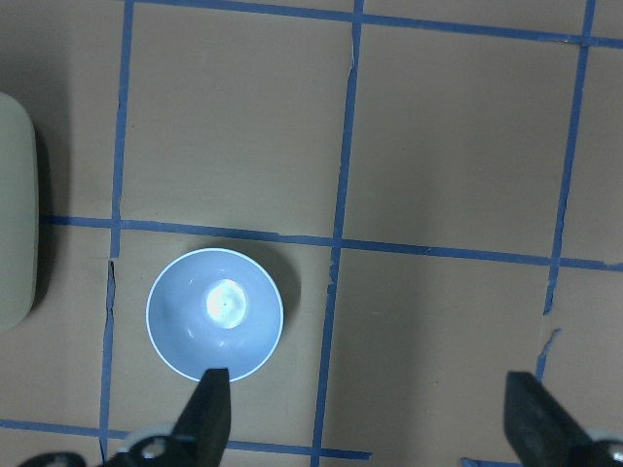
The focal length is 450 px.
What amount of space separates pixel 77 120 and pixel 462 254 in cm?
44.7

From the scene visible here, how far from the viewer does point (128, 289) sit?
508 millimetres

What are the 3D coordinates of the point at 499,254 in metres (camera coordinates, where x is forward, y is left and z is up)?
(0.498, -0.205, -0.021)

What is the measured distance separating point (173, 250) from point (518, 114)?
1.329 feet

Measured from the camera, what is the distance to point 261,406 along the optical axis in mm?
517

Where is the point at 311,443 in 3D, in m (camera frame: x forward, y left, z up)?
(0.518, 0.002, -0.239)

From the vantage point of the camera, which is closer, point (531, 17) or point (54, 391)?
point (531, 17)

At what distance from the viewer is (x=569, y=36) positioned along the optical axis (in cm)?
48.0

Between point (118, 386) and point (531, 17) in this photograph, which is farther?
point (118, 386)

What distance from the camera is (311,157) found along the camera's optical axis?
1.616 feet

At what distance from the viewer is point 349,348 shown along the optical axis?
1.670 ft

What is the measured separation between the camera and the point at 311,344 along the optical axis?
1.674 ft

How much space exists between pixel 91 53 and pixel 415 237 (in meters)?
0.40

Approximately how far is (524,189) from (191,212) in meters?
0.37

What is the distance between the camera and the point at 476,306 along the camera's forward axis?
0.50m

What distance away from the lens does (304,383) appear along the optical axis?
51.4 cm

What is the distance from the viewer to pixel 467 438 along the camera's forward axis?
0.52 m

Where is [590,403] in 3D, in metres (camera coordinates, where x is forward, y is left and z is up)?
(0.510, -0.313, -0.191)

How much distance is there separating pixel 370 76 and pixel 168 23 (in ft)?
0.73

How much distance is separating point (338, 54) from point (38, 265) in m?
0.40
